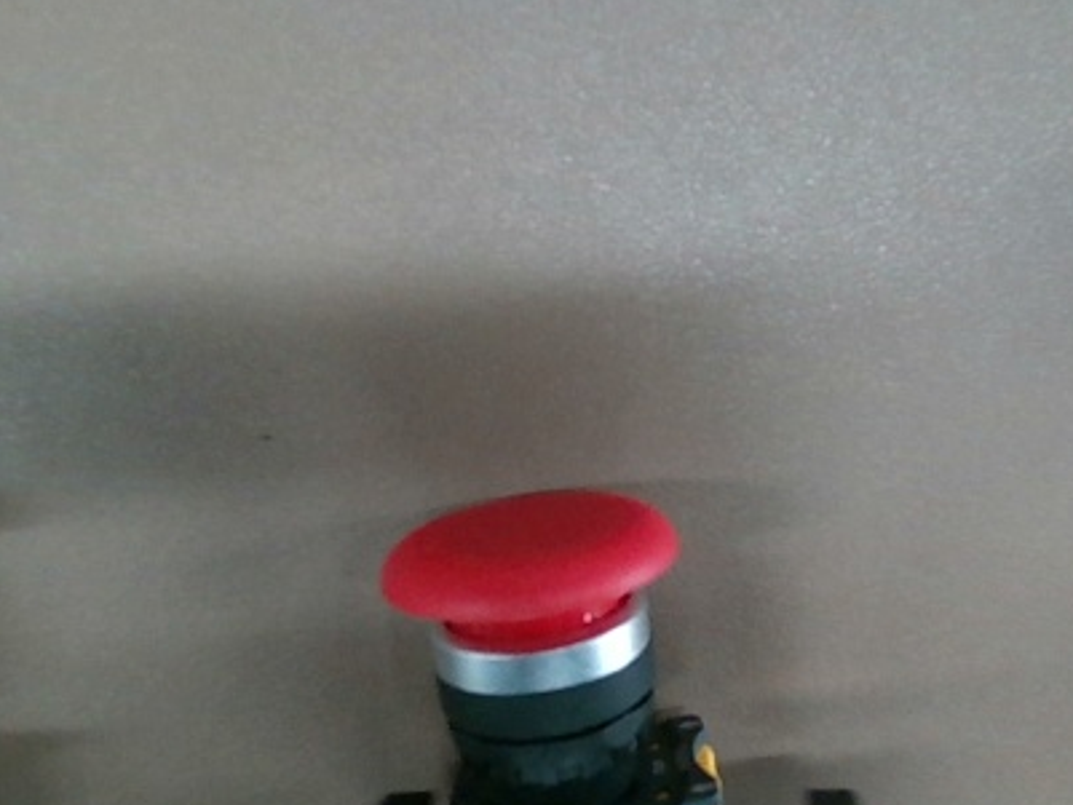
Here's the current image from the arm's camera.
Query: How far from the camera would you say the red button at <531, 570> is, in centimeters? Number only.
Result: 13.3
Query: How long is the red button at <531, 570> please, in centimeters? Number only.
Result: 3.9
